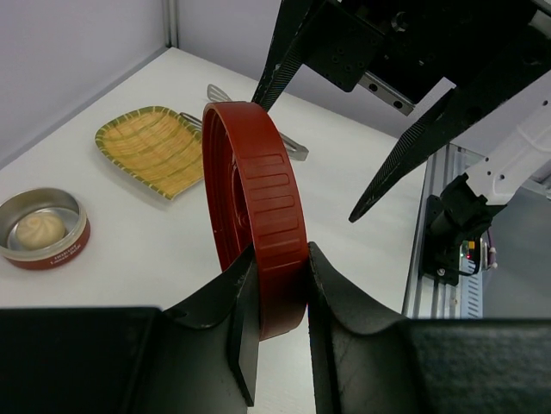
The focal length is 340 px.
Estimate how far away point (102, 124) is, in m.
0.659
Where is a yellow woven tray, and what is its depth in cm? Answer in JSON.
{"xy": [150, 141], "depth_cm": 64.7}
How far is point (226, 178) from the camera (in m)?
0.203
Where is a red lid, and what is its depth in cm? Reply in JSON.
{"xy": [255, 207], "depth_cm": 11.4}
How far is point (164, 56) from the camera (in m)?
0.837
